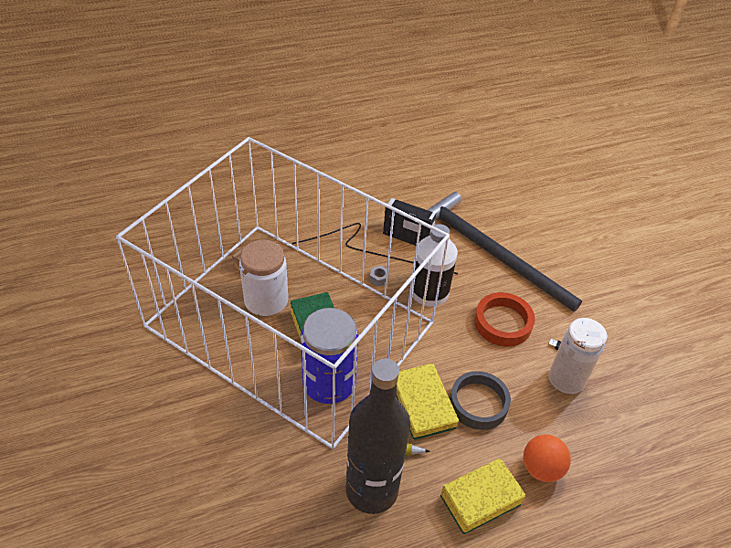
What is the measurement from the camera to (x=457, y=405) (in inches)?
42.52

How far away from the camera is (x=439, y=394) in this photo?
1.091m

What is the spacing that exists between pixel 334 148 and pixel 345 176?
96 mm

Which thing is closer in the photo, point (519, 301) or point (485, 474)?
point (485, 474)

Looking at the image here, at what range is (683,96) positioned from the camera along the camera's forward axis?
5.635 feet

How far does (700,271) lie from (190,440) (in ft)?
3.169

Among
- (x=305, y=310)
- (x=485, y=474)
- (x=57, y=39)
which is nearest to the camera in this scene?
(x=485, y=474)

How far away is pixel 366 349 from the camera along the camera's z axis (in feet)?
3.845

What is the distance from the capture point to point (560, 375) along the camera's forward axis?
110.4cm

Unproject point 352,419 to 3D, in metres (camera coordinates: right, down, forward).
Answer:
(-0.016, 0.178, 0.862)

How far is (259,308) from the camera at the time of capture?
1187mm

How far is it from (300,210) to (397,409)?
0.644m

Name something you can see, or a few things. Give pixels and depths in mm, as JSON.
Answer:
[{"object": "sponge", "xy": [482, 495], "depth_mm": 974}]

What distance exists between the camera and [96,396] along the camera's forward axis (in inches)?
42.89

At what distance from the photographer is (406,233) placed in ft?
4.347

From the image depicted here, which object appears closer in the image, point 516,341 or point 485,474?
point 485,474

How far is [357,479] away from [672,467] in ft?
1.597

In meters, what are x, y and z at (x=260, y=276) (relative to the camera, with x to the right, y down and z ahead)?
(-0.168, 0.004, 1.132)
